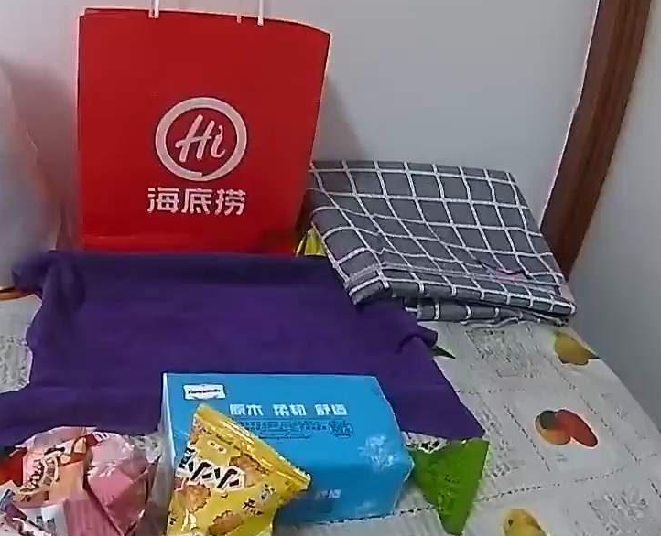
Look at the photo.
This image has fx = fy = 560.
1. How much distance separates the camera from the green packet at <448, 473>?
14.3 inches
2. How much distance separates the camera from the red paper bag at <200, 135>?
19.9 inches
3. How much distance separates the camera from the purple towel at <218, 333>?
19.5 inches
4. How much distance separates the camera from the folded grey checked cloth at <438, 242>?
26.0 inches
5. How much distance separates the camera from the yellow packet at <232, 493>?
10.4 inches
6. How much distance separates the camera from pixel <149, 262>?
21.0 inches
